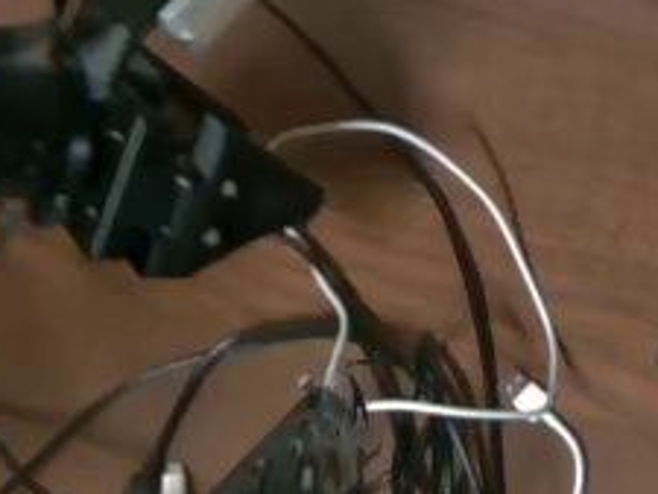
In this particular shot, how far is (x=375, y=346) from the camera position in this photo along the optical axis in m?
0.493

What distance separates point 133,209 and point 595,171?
0.239 meters

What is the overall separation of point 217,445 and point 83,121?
7.59 inches

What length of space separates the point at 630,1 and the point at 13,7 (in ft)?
1.338

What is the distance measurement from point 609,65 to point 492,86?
6.7 centimetres

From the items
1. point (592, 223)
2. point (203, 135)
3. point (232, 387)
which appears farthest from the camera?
point (232, 387)

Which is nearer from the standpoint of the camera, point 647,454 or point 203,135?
point 203,135

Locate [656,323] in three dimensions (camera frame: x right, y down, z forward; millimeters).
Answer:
(159, 38, 449)

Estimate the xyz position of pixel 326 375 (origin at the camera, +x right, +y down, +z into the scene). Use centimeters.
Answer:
(0.1, 6.4, 49.7)

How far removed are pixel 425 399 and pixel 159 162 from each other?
18.2cm

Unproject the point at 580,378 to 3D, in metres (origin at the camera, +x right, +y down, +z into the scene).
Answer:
(0.121, 0.064, 0.452)

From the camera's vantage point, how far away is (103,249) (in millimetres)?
390

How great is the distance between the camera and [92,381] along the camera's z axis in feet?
1.773

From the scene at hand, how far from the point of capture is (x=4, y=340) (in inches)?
22.37

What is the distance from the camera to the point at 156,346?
53.5cm

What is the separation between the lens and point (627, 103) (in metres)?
0.495

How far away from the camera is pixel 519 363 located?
1.525ft

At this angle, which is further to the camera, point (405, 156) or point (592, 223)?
point (405, 156)

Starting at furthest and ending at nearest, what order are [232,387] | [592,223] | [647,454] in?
[232,387], [592,223], [647,454]

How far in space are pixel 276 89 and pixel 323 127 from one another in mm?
44

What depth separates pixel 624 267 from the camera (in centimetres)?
46.4

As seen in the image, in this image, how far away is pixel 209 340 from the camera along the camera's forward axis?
526mm

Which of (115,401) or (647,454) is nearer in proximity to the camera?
(647,454)
